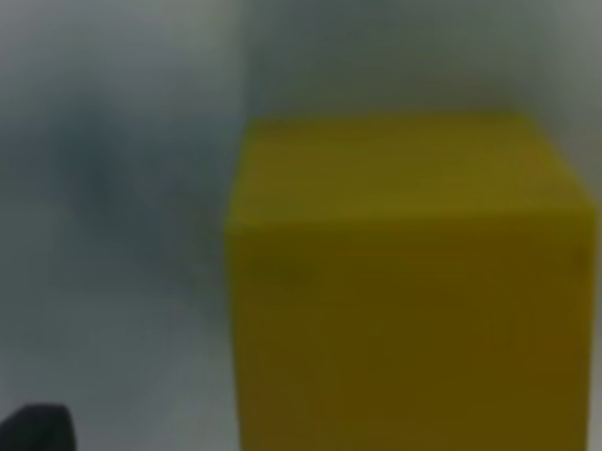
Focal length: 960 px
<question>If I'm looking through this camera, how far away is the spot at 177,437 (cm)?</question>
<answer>17.1 cm</answer>
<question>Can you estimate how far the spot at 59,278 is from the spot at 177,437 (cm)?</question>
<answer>3.5 cm</answer>
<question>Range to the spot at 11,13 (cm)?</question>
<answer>14.6 cm</answer>
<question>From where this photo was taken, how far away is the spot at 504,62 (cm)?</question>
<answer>14.7 cm</answer>
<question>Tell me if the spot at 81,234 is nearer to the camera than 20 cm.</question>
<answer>Yep</answer>
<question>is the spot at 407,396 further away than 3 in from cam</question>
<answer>Yep</answer>
